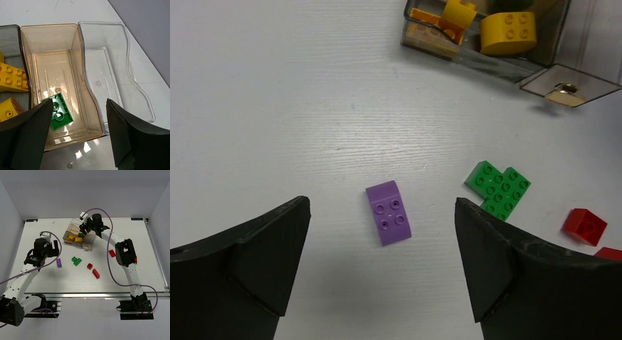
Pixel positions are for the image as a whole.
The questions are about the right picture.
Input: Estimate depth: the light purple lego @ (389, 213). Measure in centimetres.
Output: roughly 27.2 centimetres
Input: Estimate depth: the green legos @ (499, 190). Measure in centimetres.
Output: roughly 31.8 centimetres
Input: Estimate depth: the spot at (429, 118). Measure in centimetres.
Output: roughly 32.7 centimetres
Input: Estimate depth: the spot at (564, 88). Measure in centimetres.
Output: roughly 30.8 centimetres
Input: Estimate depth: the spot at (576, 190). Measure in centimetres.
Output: roughly 33.9 centimetres
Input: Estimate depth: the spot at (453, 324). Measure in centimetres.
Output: roughly 30.9 centimetres
